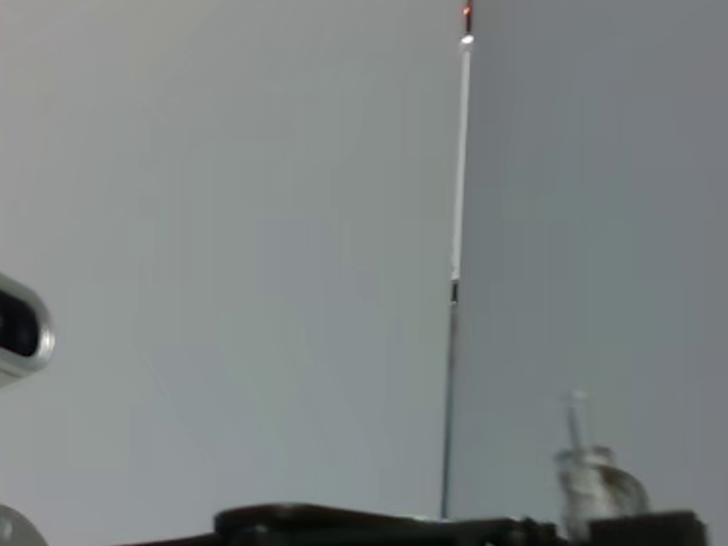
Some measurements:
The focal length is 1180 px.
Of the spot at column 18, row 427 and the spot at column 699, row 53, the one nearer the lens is the spot at column 699, row 53.
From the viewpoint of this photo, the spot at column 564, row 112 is 72 centimeters away.
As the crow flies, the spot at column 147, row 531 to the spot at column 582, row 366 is 30 centimeters.
